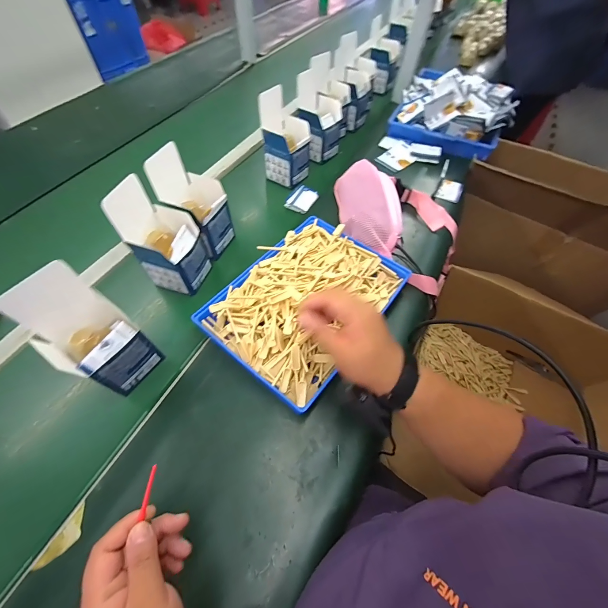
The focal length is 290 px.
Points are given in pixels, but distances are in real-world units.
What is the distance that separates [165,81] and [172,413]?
1.195 metres

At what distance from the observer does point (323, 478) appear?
1.279 ft

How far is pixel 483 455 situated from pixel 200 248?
515mm

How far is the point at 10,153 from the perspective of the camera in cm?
80.0

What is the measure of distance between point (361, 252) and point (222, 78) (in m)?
1.009

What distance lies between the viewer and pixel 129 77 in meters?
0.999

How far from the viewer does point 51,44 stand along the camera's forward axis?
1.626 meters

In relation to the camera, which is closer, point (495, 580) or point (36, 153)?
point (495, 580)

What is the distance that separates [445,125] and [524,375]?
79.5cm

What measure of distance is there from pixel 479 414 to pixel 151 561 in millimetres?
365

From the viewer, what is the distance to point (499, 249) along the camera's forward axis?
1.010 meters

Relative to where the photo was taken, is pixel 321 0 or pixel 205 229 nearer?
pixel 205 229

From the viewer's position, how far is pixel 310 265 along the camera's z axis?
51.3cm

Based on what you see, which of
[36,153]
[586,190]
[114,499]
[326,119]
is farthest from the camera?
[586,190]

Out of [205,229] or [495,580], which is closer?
[495,580]

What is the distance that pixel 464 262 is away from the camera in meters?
1.122

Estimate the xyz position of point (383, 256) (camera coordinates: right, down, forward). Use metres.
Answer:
(0.150, -0.089, 0.548)

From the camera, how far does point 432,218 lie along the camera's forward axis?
2.155ft

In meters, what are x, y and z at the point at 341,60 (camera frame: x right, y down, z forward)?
(0.110, -0.710, 0.849)

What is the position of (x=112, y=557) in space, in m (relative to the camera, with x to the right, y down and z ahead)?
(-0.166, 0.219, 0.252)

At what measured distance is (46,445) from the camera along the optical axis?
93.9cm

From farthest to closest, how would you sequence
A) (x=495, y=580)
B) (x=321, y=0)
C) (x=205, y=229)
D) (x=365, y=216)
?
(x=321, y=0), (x=365, y=216), (x=205, y=229), (x=495, y=580)

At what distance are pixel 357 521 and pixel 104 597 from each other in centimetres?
32.4
